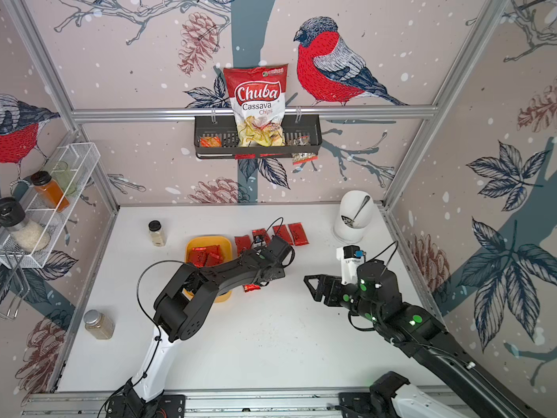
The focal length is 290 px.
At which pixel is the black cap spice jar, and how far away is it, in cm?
(158, 235), 104.4 cm
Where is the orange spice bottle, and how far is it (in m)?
(51, 194), 0.746 m
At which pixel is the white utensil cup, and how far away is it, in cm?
(355, 214), 105.4 cm
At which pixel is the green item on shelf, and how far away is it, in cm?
(63, 176), 76.8 cm
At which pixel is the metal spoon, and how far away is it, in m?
(349, 222), 1.102 m
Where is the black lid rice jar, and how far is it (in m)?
(32, 238), 0.662 m
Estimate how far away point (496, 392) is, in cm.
43.5
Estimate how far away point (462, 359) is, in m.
0.47
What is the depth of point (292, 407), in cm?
76.2
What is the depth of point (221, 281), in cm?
59.5
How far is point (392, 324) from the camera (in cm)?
52.9
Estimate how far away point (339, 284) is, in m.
0.66
